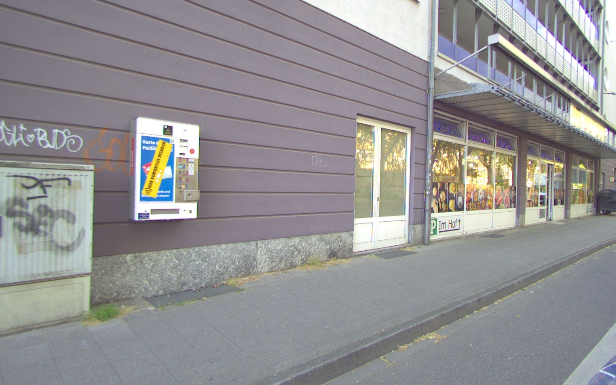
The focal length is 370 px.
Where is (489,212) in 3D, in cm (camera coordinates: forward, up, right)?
(1082, -55, 531)

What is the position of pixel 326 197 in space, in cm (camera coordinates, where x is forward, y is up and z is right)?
(608, -7, 31)

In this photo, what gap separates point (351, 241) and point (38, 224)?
4.54m

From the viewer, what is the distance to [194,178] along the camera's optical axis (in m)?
4.21

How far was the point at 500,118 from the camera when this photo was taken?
34.9 ft

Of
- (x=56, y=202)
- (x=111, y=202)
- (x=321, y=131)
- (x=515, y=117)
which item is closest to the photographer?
(x=56, y=202)

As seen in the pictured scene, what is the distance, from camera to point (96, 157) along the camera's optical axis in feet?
12.5

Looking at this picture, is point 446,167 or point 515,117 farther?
point 446,167

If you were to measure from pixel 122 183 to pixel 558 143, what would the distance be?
54.7 feet

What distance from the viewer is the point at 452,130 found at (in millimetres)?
10931

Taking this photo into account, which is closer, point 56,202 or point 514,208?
point 56,202

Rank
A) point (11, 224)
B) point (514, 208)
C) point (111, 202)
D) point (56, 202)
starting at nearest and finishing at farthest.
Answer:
point (11, 224), point (56, 202), point (111, 202), point (514, 208)

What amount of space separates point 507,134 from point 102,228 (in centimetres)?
1200

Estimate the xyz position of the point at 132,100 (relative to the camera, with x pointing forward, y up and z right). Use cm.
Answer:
(401, 95, -188)

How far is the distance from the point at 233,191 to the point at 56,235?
2.06 meters

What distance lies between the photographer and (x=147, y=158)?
3861 mm

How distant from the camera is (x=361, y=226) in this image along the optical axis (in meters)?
6.89

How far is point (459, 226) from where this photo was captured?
9560mm

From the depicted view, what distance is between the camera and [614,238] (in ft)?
35.1

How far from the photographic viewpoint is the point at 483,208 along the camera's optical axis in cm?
1050

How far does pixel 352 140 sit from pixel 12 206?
473cm

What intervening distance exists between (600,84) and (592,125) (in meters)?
9.98

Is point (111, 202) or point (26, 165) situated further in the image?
point (111, 202)
